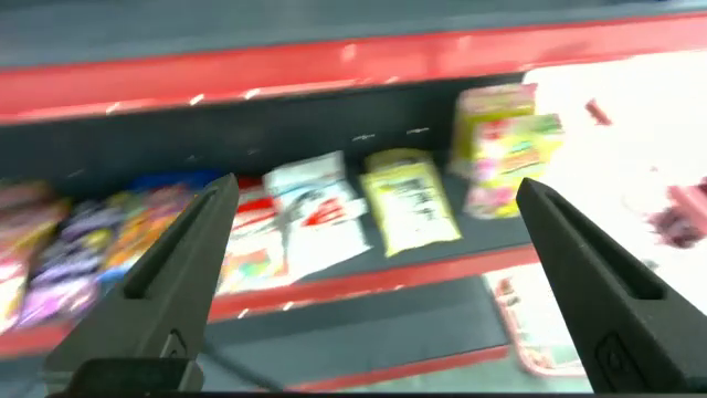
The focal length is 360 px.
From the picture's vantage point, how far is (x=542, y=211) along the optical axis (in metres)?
0.114

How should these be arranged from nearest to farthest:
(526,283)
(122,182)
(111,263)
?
1. (111,263)
2. (122,182)
3. (526,283)

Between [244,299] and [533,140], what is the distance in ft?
1.838

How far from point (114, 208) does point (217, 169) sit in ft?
0.670

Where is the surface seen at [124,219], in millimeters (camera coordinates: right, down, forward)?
(-420, 27, 666)

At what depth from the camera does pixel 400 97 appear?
72.5 cm

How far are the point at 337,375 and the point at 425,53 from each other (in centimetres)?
80.3

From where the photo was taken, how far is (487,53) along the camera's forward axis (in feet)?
1.133

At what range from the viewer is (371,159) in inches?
31.66

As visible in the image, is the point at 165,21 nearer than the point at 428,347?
Yes

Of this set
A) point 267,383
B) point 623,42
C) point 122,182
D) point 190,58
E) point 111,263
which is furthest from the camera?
point 267,383

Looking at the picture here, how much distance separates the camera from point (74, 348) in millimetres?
67

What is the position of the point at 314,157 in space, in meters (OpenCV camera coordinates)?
(-0.084, -0.102, 0.793)

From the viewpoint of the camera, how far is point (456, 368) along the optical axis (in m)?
1.008

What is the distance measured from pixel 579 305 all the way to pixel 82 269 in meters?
0.740

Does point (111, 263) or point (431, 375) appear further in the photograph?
point (431, 375)

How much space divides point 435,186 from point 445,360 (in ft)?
1.622

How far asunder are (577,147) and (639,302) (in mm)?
738

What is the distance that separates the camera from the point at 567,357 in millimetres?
992

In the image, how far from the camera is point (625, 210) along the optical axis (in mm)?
609

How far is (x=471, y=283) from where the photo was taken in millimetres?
1051

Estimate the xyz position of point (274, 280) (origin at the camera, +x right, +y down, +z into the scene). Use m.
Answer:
(-0.133, 0.128, 0.616)

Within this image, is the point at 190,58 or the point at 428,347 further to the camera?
the point at 428,347
